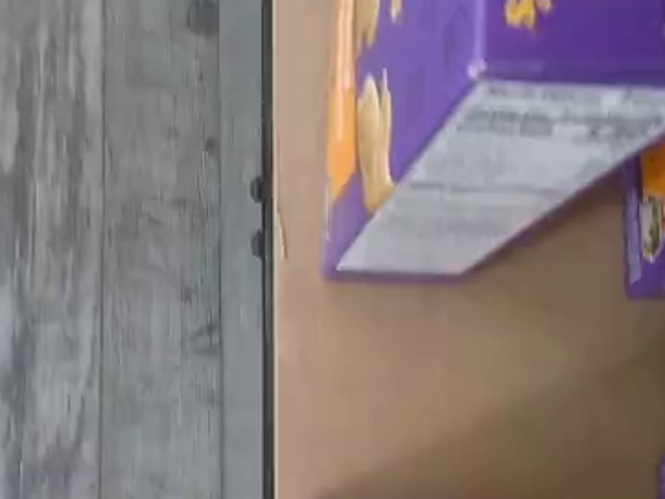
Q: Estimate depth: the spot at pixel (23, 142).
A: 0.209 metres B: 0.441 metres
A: B
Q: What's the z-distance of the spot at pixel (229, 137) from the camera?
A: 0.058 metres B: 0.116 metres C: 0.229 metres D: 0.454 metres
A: D
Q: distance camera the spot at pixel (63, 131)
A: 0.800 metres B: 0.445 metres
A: B
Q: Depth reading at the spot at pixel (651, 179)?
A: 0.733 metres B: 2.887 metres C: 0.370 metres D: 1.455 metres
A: C
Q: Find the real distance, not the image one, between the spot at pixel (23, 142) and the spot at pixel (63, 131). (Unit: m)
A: 0.017 metres
